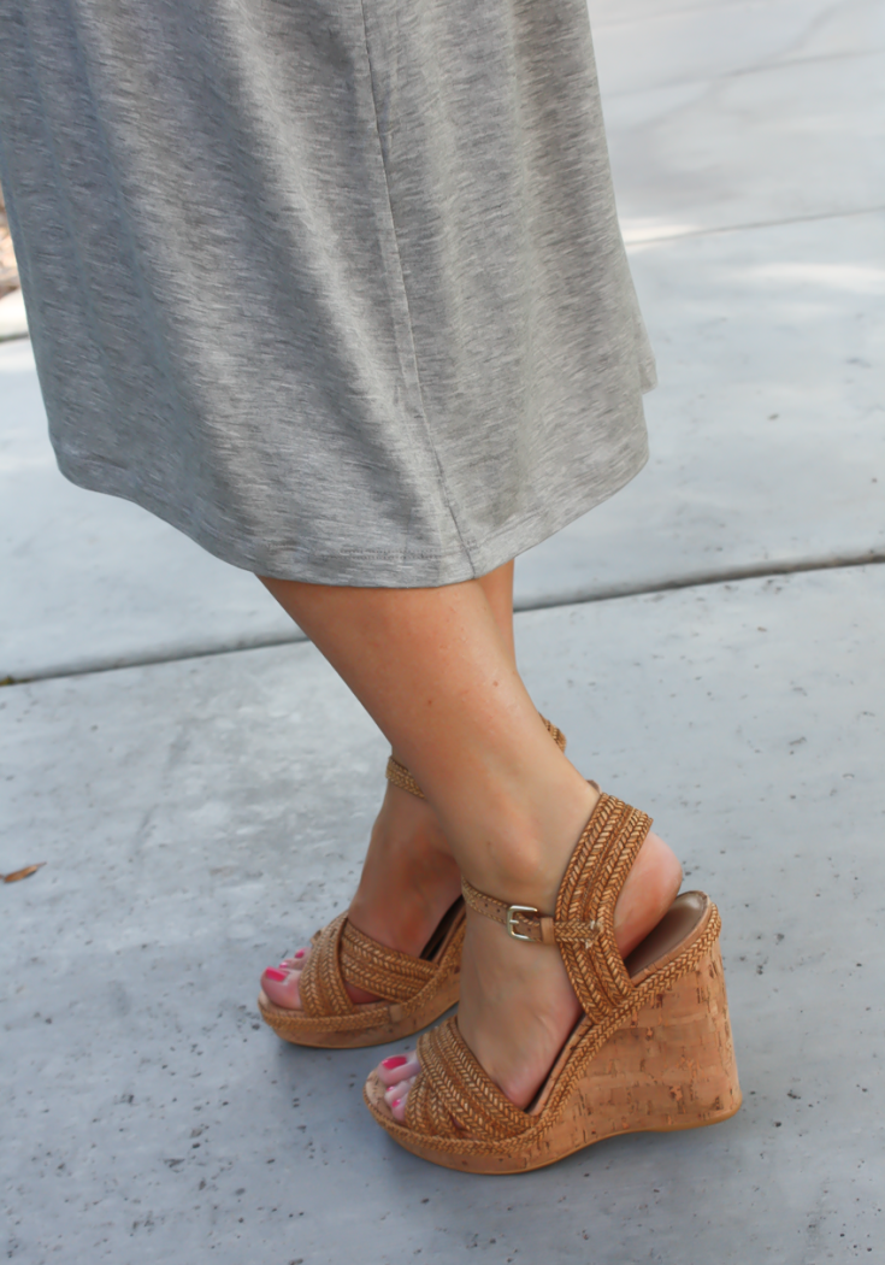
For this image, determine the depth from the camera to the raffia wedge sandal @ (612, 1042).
101.0 cm

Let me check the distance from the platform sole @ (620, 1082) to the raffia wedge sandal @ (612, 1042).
2.4 cm

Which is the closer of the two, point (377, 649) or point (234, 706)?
point (377, 649)

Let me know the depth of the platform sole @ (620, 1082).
101.2 cm

